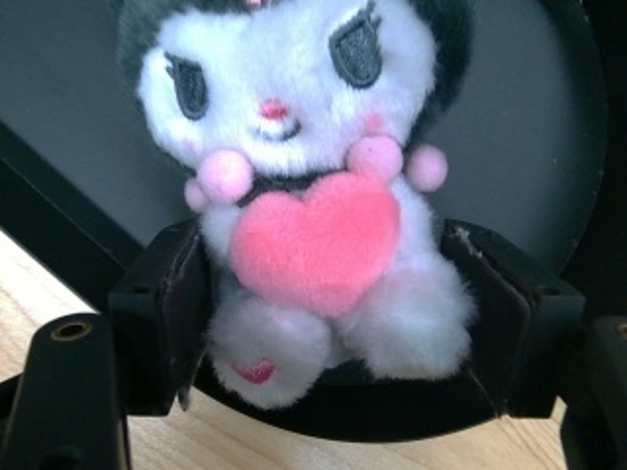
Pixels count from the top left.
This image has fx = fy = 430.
[request] Pixel column 349, row 398 vs the plush toy @ column 314, row 185: is the first one nearer the camera?
[reply] No
[request] What distance separates pixel column 81, row 210 from the plush toy @ column 314, row 185? Reply in plain English.
[reply] The Euclidean distance from pixel column 81, row 210 to the plush toy @ column 314, row 185 measures 0.081 meters.
[request] Pixel column 500, row 294 or pixel column 81, row 210, which one's closer? Reply in plain English.
[reply] Of pixel column 81, row 210 and pixel column 500, row 294, the one in front from the camera's view is pixel column 500, row 294.
[request] Work out whether pixel column 535, row 249 or pixel column 189, row 104 is the more distant one. Reply in plain English.
[reply] Ranking pixel column 535, row 249 and pixel column 189, row 104 by depth, the farther comes out as pixel column 535, row 249.
